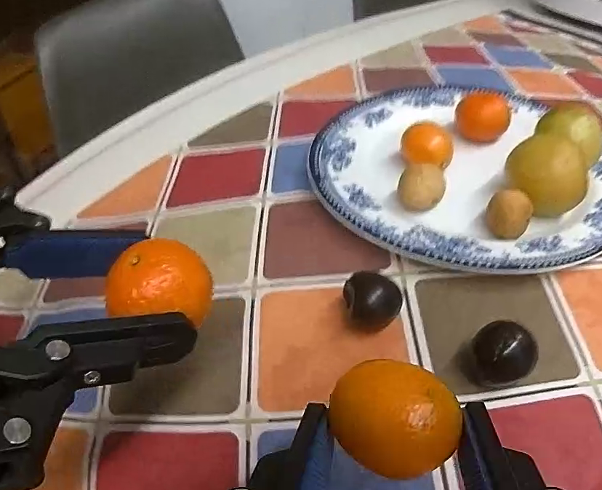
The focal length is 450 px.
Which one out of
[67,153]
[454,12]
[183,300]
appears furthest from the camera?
[67,153]

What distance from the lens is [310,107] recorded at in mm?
380

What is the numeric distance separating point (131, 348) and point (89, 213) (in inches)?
8.93

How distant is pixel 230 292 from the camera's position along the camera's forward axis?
233mm

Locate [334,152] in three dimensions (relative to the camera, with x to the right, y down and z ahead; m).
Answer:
(0.021, -0.062, 0.297)

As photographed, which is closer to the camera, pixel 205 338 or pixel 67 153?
pixel 205 338

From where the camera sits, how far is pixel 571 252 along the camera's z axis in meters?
0.201

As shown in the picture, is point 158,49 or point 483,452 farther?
point 158,49

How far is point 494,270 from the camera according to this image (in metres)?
0.199

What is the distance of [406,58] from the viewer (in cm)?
45.3

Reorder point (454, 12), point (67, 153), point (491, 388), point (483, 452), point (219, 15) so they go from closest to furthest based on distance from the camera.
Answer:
point (483, 452)
point (491, 388)
point (454, 12)
point (67, 153)
point (219, 15)

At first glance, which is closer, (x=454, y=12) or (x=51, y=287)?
(x=51, y=287)

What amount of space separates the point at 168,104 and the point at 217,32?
0.446 m

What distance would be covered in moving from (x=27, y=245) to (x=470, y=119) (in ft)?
0.907

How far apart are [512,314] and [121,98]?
76.4 centimetres

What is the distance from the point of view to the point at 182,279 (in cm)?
14.3

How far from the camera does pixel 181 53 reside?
774mm

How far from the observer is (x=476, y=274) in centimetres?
21.5

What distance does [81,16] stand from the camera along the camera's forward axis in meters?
0.678

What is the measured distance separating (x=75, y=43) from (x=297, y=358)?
76.6 centimetres

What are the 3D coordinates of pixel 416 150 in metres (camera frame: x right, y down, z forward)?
(0.071, -0.060, 0.270)

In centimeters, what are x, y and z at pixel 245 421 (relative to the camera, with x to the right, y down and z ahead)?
(-2.5, 7.2, 17.7)

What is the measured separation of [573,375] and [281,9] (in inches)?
43.70
